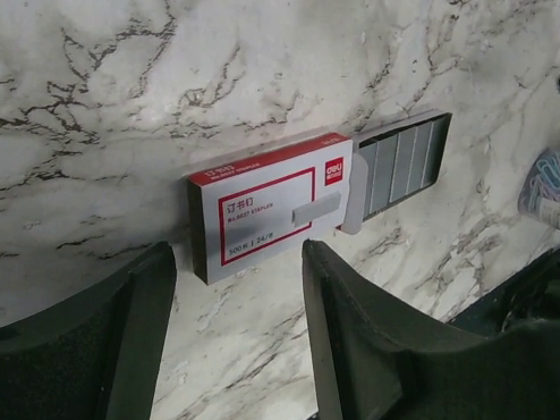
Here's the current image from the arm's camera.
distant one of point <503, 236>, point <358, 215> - Point <503, 236>
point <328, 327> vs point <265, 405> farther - Point <265, 405>
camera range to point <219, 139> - 14.6 cm
